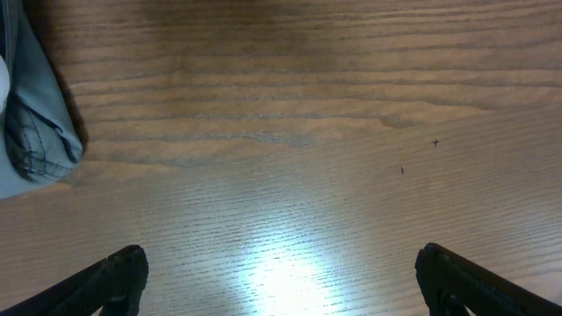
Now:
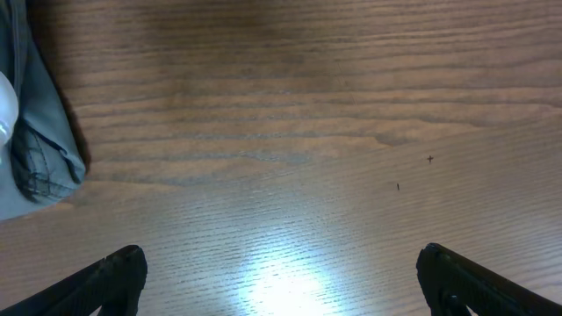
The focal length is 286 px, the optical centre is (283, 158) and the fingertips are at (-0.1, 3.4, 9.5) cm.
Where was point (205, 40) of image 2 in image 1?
[205, 16]
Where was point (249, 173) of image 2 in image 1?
[251, 154]
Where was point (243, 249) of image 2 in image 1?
[244, 232]
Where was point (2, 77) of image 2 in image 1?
out of view
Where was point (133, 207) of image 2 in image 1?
[131, 188]
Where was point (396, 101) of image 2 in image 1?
[402, 82]
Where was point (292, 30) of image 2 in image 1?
[296, 6]
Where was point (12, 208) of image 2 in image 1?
[8, 187]
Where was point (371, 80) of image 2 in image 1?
[377, 59]
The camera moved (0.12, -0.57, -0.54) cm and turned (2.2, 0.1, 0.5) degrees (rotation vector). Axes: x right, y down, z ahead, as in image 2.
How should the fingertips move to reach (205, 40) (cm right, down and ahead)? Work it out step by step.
In image 1: (205, 16)
Lens distortion: small, but the parallax is too slight for a reliable depth
Estimated depth: about 21.4 cm
Right of the camera = (x - centre x) * depth / focal length = (205 - 283) * 21.4 / 286 = -5.8 cm
Down from the camera = (y - centre y) * depth / focal length = (40 - 158) * 21.4 / 286 = -8.8 cm
Offset = (right, down, depth) - fingertips = (-5.8, -8.8, 21.4) - (-0.1, 3.4, 9.5) = (-5.7, -12.2, 11.9) cm
If I closed now, would that point be between the fingertips? no
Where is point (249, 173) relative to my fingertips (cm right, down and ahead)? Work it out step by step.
In image 1: (251, 154)
Lens distortion: small
Corrected for the turn = (251, 154) rotated by (-2.2, -0.1, -0.5) degrees = (251, 165)
Parallax in y = 165 - 173 = -8 px, too small to triangulate
Estimated depth: about 22.8 cm
Right of the camera = (x - centre x) * depth / focal length = (249 - 283) * 22.8 / 286 = -2.7 cm
Down from the camera = (y - centre y) * depth / focal length = (173 - 158) * 22.8 / 286 = 1.2 cm
Offset = (right, down, depth) - fingertips = (-2.7, 1.2, 22.8) - (-0.1, 3.4, 9.5) = (-2.6, -2.2, 13.3) cm
If I closed now, would that point be between the fingertips? no
